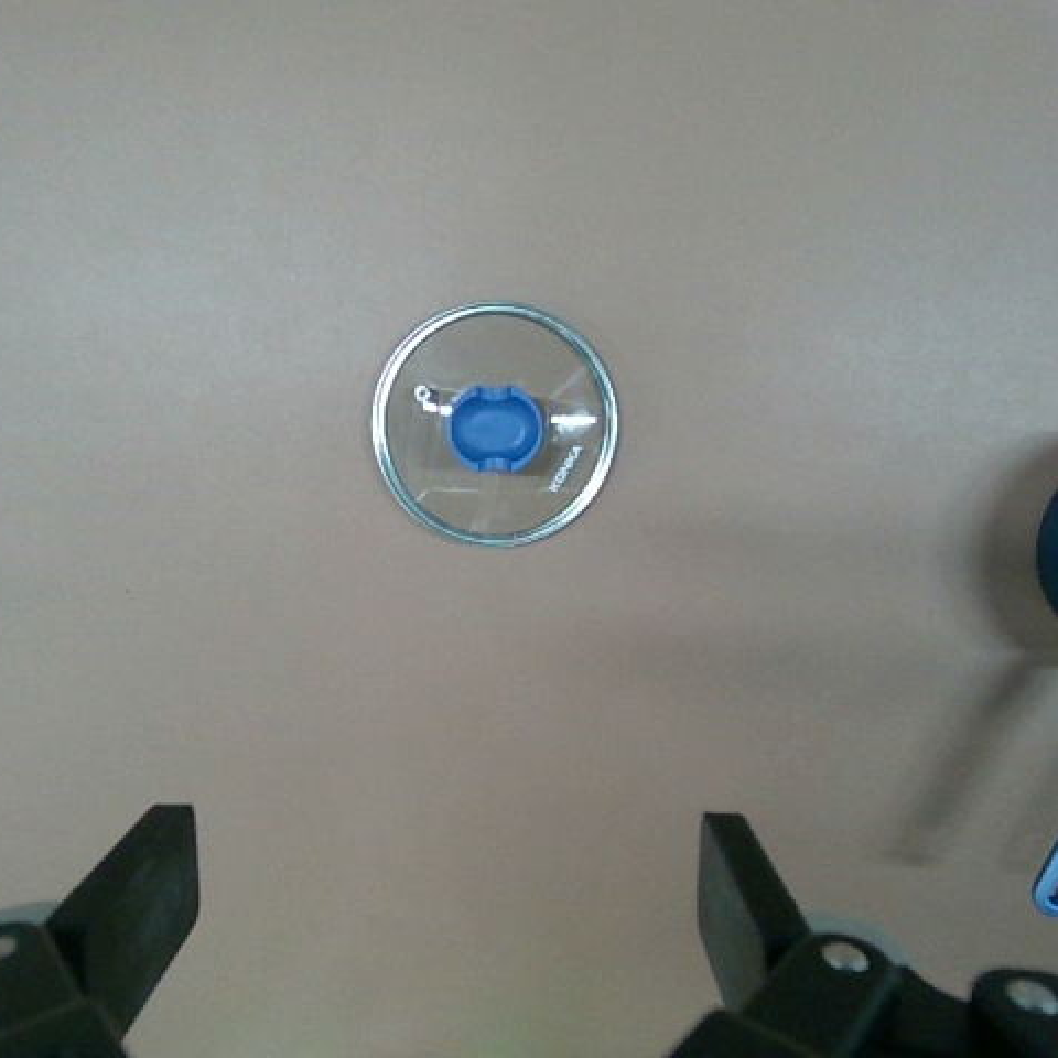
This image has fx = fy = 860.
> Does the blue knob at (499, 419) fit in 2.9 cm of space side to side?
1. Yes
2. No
2
